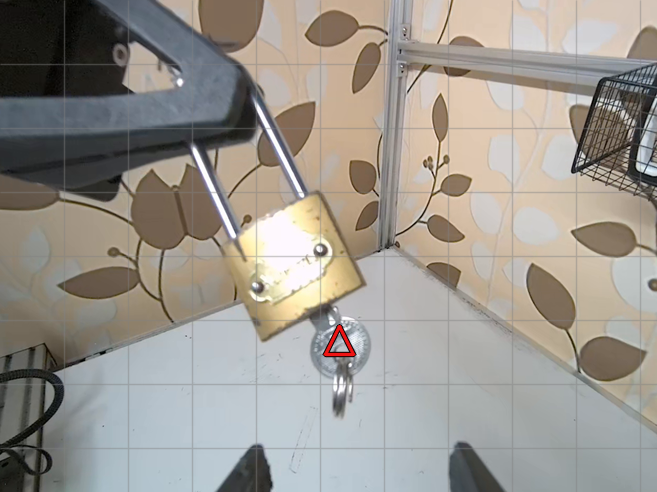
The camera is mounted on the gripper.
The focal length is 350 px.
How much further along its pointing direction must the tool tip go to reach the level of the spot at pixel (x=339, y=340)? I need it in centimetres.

1.3

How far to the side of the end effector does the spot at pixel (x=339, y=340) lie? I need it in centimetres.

0.4 left

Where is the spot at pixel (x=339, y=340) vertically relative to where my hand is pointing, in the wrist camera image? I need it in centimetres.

2.8 up

